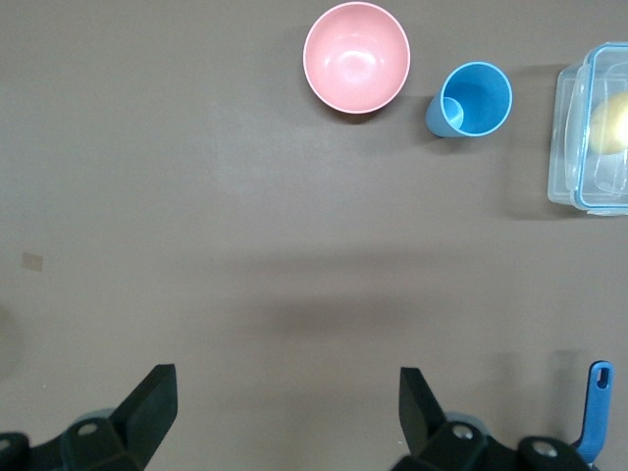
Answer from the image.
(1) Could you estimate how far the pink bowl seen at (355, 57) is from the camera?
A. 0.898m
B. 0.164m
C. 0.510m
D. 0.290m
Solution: C. 0.510m
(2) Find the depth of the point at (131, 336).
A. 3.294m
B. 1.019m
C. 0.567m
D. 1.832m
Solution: C. 0.567m
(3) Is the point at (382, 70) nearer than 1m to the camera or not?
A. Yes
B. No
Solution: A. Yes
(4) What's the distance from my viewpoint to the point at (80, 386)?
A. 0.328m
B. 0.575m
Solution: B. 0.575m
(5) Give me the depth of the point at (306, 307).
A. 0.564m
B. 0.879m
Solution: A. 0.564m
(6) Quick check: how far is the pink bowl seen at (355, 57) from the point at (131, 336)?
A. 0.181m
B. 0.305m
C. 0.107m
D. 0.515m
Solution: D. 0.515m
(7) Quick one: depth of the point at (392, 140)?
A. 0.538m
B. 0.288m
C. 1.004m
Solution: A. 0.538m
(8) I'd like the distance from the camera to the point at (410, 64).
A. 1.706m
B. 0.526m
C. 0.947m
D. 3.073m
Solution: B. 0.526m
